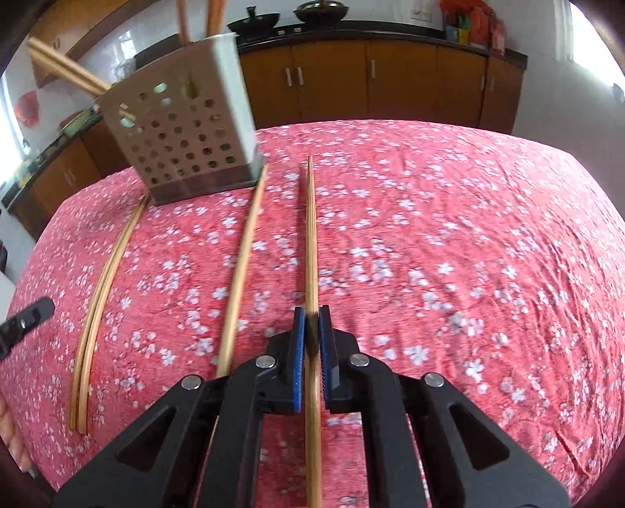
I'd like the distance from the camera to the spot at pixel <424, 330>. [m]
about 0.118 m

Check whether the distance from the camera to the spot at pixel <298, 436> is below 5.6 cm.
no

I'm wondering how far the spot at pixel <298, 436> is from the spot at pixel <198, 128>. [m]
about 0.223 m

